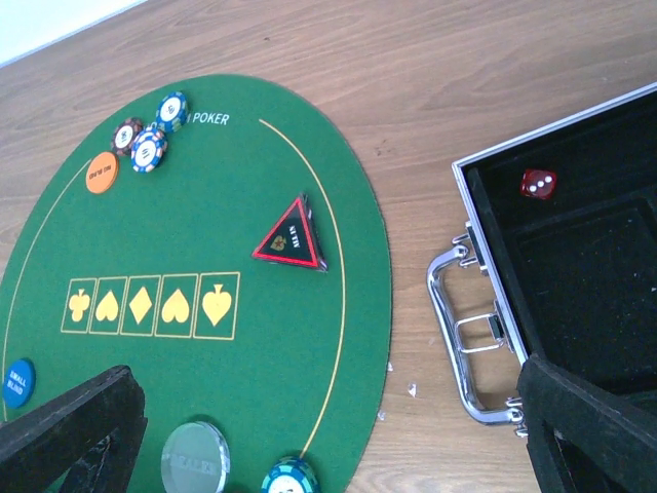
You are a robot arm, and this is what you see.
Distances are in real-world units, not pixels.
**Question:** what is distance between pixel (288, 200) and pixel (215, 24)
**Answer:** About 24.4 centimeters.

**Question:** Which is further into the scene, pixel (165, 74) or pixel (515, 356)?
**Answer:** Pixel (165, 74).

**Question:** Estimate the distance from the camera to pixel (288, 200).
**Answer:** About 33.4 centimeters.

**Question:** Which one is closer up, pixel (215, 24) or pixel (52, 17)?
**Answer:** Pixel (215, 24).

**Question:** How far away does pixel (170, 219) sit from the point where this was shot?
**Answer:** About 38.7 centimeters.

**Question:** How much distance separates the camera from pixel (347, 291)?
**Answer:** About 29.4 centimeters.

